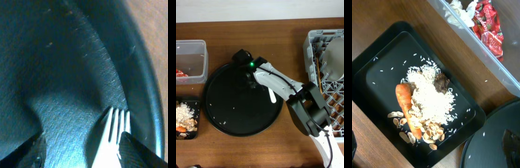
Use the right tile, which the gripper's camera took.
Prompt: Relative to the gripper, how far over to the left or right is the red wrapper at (488, 25)?
A. left by 12.2 cm
B. right by 12.2 cm
Response: B.

Prompt: how far left or right do the fingers have to go to be in line with the shallow black tray at (364, 70)
A. right by 14.4 cm
B. left by 14.4 cm
Response: B.

Prompt: Tell me the along-axis distance from the gripper's tips to the red wrapper at (488, 25).
A. 26.3 cm
B. 12.5 cm
Response: A.

Prompt: what depth is the shallow black tray at (364, 70) at
A. 48.0 cm
B. 33.3 cm
Response: B.

Prompt: Give me the side offset to the orange carrot at (405, 101), measured from the fingertips.
A. right by 5.2 cm
B. left by 5.2 cm
Response: B.

